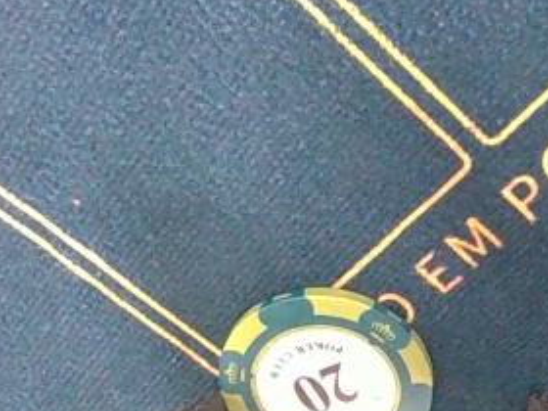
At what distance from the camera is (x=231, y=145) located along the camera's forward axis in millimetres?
128

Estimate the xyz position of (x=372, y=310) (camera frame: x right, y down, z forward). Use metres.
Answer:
(0.017, 0.018, 0.132)

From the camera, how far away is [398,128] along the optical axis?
12.1 cm

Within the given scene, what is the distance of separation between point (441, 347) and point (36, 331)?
0.250ft

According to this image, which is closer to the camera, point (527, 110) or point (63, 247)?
point (527, 110)

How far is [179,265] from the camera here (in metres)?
0.139

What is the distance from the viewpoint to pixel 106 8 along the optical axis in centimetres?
12.4

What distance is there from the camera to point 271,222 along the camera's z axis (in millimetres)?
132

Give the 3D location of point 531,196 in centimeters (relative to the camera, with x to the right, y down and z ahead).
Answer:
(4.2, -0.2, 12.1)

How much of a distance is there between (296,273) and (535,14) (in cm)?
5.8

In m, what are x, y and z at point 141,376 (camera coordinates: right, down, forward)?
(-0.025, 0.033, 0.152)

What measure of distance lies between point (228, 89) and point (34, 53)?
3.0 cm

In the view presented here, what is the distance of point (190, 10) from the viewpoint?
12.1cm

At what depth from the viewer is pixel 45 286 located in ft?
0.481

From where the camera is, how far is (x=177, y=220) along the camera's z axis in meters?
0.136

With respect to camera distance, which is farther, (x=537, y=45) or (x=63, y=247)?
(x=63, y=247)

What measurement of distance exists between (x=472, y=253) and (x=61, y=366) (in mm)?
82

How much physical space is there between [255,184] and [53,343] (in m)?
0.053

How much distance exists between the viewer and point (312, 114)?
0.123m

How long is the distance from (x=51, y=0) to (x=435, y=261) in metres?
0.071
